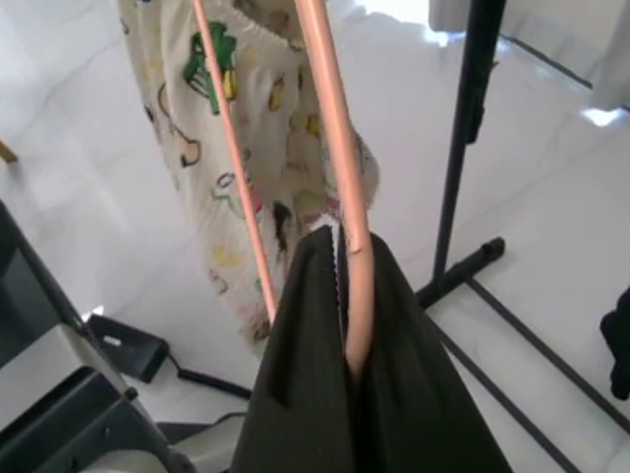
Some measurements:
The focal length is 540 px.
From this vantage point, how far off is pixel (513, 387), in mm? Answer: The camera is 1079 millimeters from pixel (513, 387).
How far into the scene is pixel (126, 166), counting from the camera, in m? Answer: It's roughly 1.552 meters from the lens.
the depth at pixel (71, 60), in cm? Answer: Roughly 189.9 centimeters.
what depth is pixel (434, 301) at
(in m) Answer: It's roughly 1.205 meters from the lens.
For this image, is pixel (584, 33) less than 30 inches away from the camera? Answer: nope
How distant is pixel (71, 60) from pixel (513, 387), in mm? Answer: My estimate is 1778 millimeters.
